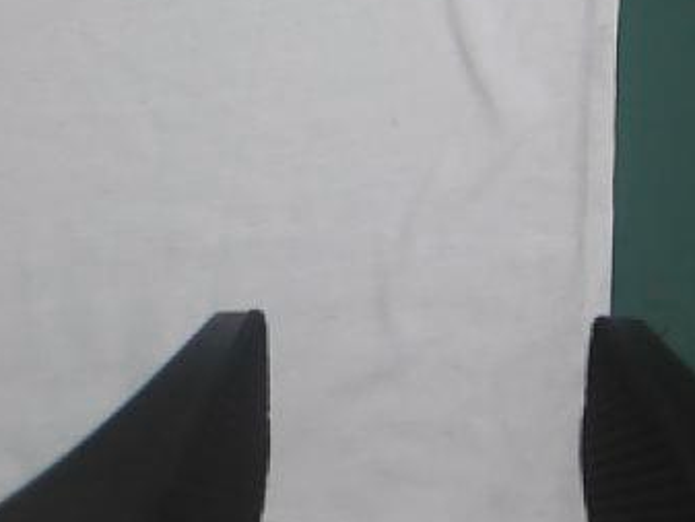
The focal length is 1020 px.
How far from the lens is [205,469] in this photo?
0.10 meters

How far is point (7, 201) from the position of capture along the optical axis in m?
0.45

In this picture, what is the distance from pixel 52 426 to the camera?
0.42 meters

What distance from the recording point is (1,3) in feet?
1.57

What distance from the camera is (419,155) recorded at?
0.41 metres

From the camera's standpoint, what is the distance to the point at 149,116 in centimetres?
44.5

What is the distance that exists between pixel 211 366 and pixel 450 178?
306 millimetres

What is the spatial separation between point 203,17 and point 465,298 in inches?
6.84

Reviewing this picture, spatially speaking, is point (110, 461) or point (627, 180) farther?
point (627, 180)

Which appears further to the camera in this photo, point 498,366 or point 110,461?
point 498,366

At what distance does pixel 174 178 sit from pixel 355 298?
96 mm

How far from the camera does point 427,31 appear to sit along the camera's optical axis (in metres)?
0.42

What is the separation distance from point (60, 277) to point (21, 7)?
134 millimetres

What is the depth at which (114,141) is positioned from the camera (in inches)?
17.59

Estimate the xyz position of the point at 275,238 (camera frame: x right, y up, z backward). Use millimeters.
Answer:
(-29, 9, -418)

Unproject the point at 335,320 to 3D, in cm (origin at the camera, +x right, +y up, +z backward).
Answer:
(-0.5, -2.3, -40.3)

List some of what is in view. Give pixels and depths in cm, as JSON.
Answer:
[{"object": "white cloth", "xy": [172, 85], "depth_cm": 44.5}]
